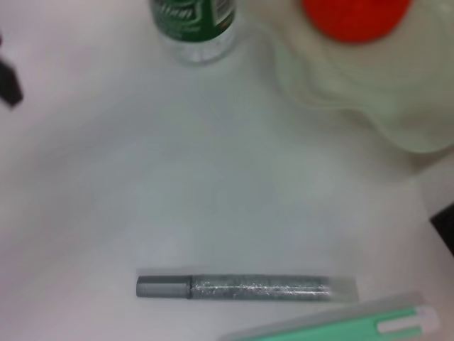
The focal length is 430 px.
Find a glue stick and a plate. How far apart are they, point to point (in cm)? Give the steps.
Glue stick: at (245, 285), depth: about 25.5 cm
Plate: at (368, 92), depth: about 30.9 cm
Offset across the image: about 15.3 cm
Depth offset = 30.9 - 25.5 = 5.4 cm
Straight-line distance = sqrt(offset across the image^2 + depth offset^2) = sqrt(15.3^2 + 5.4^2) = 16.2 cm
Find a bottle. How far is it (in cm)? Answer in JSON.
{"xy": [193, 24], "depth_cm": 27.9}
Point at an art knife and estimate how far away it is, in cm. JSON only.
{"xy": [340, 326], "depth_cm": 24.9}
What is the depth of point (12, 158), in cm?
30.1
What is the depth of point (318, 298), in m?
0.26
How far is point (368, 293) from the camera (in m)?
0.26
